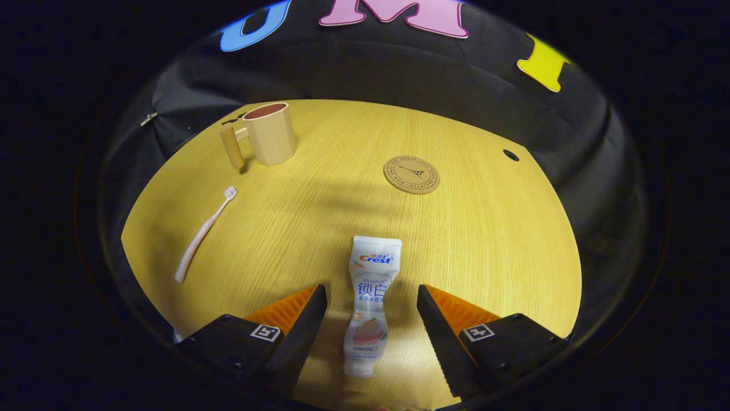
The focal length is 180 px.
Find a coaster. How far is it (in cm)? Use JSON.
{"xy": [411, 175], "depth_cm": 27.1}
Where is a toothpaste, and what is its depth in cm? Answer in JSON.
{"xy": [368, 302], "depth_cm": 13.8}
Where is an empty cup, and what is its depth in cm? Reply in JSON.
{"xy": [269, 132], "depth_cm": 21.8}
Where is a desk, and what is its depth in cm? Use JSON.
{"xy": [514, 240], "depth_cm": 20.8}
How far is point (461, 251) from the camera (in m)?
0.197
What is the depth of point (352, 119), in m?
0.394
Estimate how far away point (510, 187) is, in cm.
28.2
